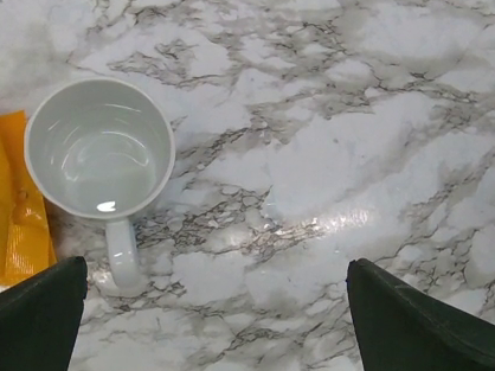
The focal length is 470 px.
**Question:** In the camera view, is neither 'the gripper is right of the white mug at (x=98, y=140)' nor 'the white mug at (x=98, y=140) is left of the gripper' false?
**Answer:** yes

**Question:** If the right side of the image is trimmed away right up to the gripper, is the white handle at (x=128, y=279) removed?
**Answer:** no

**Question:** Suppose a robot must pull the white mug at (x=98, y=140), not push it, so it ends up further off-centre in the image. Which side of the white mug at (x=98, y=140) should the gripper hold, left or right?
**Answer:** left

